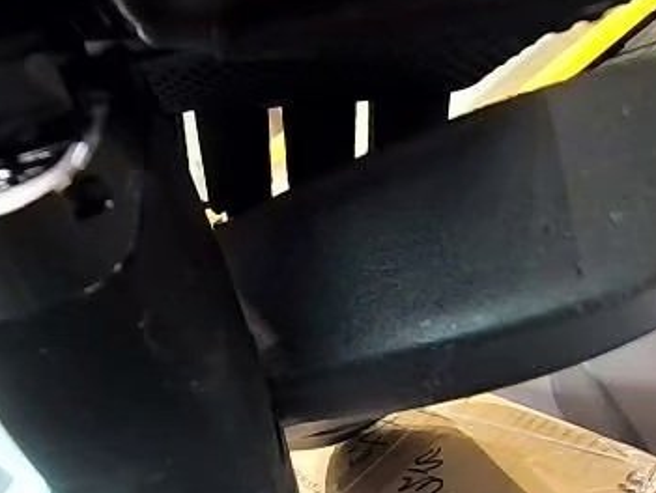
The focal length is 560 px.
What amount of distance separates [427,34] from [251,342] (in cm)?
3.9

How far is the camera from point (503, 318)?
6.4 centimetres

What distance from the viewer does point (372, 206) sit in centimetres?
6.9

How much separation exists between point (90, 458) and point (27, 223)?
0.098ft

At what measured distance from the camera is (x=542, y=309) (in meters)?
0.064

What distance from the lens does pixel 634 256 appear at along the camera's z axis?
65 millimetres

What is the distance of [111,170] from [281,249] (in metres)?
0.025

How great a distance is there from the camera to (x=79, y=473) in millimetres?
62

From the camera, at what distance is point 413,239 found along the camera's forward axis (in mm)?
68

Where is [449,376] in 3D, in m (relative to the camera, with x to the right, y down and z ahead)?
(0.014, 0.016, 0.068)

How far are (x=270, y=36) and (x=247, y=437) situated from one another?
0.046 meters

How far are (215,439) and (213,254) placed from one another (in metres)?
0.023

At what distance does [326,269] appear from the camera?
6.9 cm

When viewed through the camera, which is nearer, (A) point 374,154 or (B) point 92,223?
(B) point 92,223

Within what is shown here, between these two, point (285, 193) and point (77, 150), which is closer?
point (77, 150)

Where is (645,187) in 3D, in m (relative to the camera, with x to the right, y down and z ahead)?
(0.034, -0.006, 0.068)

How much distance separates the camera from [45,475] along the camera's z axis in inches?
2.52

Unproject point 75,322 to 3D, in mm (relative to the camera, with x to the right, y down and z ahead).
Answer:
(-25, 7, 52)

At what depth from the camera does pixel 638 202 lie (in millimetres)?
67
